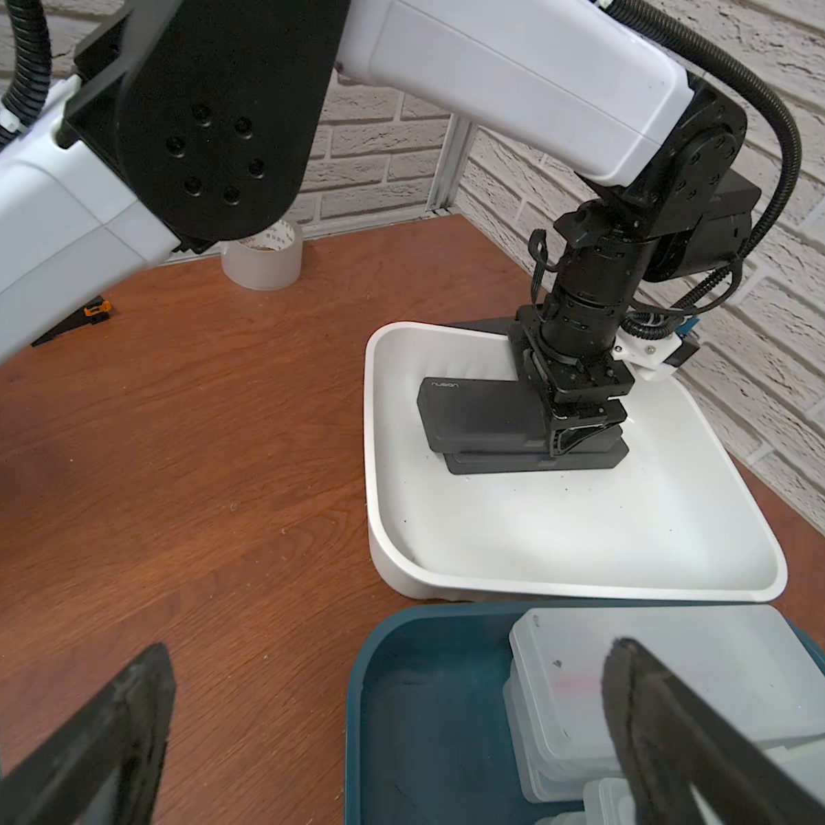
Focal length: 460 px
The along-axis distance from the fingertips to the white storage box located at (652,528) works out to 294 millimetres.
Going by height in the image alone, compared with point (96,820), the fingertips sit higher.
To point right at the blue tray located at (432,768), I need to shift 23 millimetres to the right and 236 millimetres down.
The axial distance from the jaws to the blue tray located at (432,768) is 105 millimetres.
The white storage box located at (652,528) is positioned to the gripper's right.
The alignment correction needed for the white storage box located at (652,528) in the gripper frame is 250 millimetres to the right and 214 millimetres down.
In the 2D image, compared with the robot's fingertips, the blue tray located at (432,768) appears lower.
